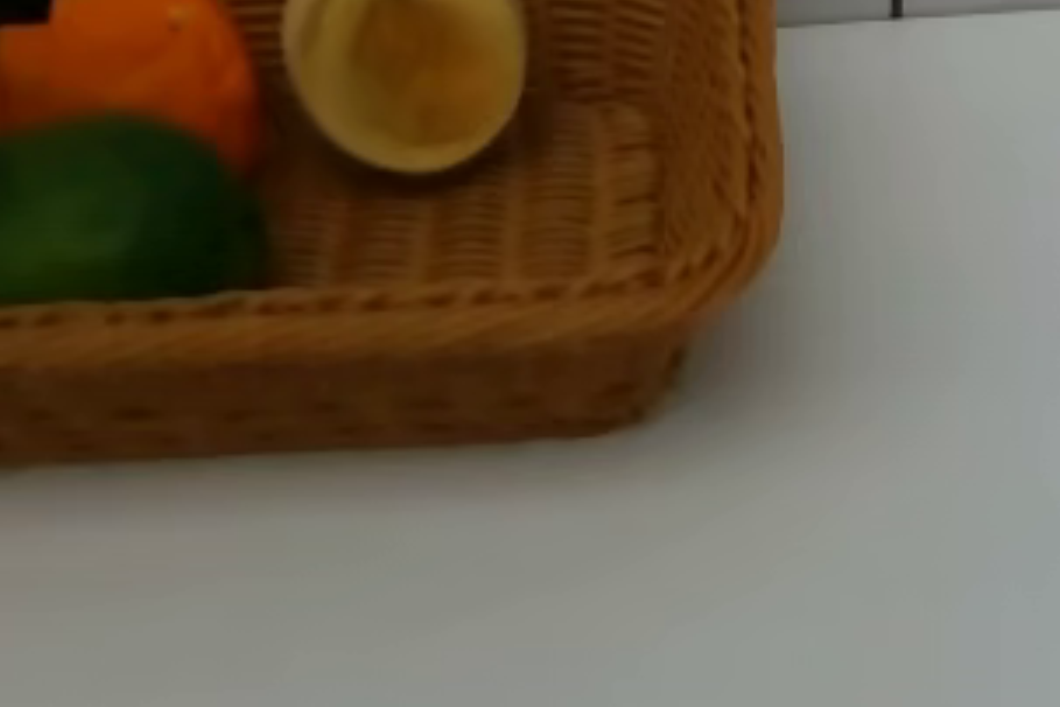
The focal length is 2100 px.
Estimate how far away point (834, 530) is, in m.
0.51
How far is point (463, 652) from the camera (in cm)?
49.0
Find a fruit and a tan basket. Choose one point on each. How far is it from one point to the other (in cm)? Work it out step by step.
Fruit: pixel (404, 15), depth ≈ 55.7 cm
Tan basket: pixel (519, 295), depth ≈ 47.9 cm
Offset across the image ≈ 9.2 cm
Depth offset = 55.7 − 47.9 = 7.8 cm
Total distance = √(offset across the image² + depth offset²) = √(9.2² + 7.8²) = 12.1 cm
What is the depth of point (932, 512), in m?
0.51
